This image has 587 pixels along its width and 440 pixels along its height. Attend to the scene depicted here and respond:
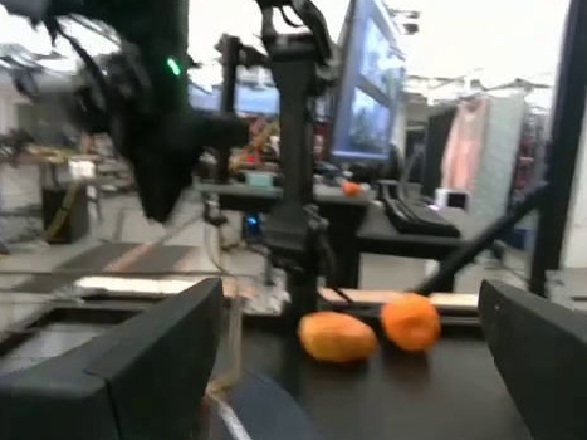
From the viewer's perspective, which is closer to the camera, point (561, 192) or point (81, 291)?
point (561, 192)

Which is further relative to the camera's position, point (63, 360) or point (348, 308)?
point (348, 308)

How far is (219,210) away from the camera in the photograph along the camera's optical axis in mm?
1122

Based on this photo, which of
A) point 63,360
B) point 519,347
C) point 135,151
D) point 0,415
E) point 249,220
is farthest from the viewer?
point 249,220

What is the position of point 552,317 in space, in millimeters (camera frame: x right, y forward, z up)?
(51, 77, -19)

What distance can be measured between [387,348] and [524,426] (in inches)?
7.28

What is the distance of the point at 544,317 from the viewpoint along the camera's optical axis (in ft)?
0.25

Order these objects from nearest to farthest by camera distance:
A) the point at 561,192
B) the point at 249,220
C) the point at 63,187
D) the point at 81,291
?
the point at 561,192 → the point at 81,291 → the point at 249,220 → the point at 63,187

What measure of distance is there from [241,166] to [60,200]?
10.100 feet

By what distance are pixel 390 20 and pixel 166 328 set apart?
119.7 cm

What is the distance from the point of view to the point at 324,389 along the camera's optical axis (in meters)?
0.44

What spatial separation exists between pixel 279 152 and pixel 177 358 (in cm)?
48.3

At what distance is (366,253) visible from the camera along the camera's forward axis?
3.271 ft

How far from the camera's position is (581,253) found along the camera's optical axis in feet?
11.96

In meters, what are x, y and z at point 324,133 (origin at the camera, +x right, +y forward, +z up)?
(0.071, 0.909, 0.192)

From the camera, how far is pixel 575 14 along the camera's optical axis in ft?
1.66

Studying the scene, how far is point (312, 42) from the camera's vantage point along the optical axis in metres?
0.49

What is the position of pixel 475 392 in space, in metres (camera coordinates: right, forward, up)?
(0.206, 0.443, -0.195)

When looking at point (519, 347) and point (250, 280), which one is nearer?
point (519, 347)

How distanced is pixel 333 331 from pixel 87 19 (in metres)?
0.40

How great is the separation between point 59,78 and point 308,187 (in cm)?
32.5

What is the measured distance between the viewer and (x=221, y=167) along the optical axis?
1.16m

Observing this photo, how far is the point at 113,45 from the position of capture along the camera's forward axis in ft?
1.03
